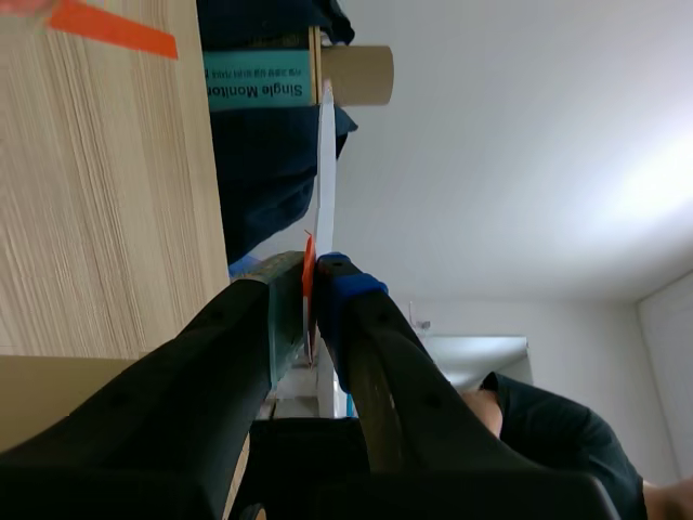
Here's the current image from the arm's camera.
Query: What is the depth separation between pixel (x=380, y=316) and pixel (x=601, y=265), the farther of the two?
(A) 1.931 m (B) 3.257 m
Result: (A) 1.931 m
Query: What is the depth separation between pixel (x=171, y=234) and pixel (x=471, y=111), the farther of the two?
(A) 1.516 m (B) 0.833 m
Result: (B) 0.833 m
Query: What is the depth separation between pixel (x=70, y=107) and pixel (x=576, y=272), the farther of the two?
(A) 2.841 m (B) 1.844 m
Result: (B) 1.844 m
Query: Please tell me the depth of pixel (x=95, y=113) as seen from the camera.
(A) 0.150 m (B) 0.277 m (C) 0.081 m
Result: (B) 0.277 m
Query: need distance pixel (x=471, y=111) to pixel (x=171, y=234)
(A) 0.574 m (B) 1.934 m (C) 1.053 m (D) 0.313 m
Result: (C) 1.053 m
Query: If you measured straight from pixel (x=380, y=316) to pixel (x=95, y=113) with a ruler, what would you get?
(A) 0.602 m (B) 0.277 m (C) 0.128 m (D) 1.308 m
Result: (B) 0.277 m
